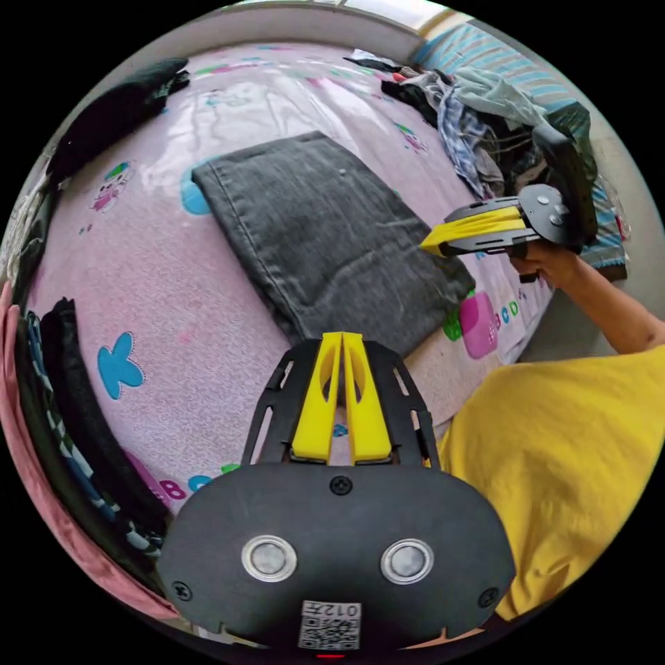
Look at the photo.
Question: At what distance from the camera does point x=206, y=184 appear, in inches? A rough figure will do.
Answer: approx. 6 in

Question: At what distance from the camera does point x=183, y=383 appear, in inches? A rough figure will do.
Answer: approx. 7 in

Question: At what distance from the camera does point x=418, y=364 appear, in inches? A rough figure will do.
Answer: approx. 11 in

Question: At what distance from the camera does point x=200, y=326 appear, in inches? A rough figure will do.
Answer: approx. 8 in

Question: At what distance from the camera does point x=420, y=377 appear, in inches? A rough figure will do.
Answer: approx. 11 in

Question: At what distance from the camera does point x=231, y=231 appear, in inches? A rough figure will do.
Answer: approx. 7 in

